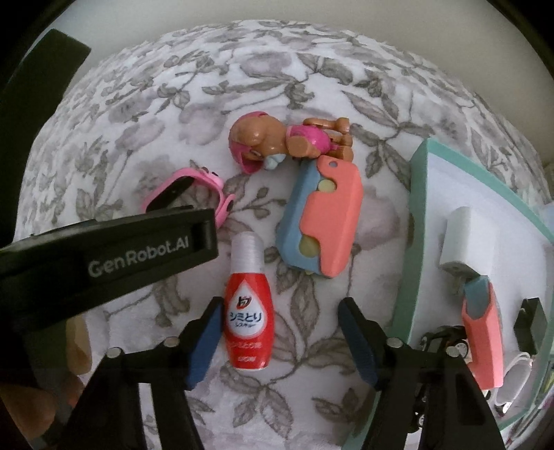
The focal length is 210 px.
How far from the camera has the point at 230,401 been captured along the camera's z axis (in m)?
0.108

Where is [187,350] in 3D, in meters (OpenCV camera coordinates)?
(-0.035, 0.040, 0.068)

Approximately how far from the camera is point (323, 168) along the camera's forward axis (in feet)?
0.387

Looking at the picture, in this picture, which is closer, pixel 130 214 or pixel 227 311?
pixel 227 311

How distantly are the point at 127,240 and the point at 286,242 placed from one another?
7.6cm

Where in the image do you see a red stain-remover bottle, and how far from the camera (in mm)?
(247,312), 101 mm

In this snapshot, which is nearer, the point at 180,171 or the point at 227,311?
the point at 227,311

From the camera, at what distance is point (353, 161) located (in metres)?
0.141

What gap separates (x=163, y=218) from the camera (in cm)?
6.7

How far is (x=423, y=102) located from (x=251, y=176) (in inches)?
7.62

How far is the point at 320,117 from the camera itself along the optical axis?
0.497 feet

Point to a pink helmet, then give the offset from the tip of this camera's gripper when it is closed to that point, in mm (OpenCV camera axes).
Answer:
(277, 142), offset (-3, -95, -17)

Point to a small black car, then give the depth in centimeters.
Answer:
[443, 339], 8.6 centimeters

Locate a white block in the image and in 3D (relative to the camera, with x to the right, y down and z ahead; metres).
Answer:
(457, 239), at (0.114, -0.003, 0.103)

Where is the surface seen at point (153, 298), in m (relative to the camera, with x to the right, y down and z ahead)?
(-0.087, 0.037, 0.125)

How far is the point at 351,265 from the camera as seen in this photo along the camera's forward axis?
4.94 inches

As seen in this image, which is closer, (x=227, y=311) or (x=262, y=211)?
(x=227, y=311)

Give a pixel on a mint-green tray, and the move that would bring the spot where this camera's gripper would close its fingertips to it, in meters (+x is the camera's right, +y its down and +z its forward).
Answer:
(415,208), offset (0.085, -0.060, -0.013)

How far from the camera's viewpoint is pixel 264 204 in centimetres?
13.6

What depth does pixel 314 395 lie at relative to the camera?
0.354ft

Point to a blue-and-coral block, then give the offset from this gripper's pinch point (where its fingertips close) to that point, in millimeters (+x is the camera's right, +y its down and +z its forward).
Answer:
[318, 218], offset (19, -50, -18)

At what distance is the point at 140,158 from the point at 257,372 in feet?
0.646

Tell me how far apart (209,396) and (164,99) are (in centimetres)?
28.0
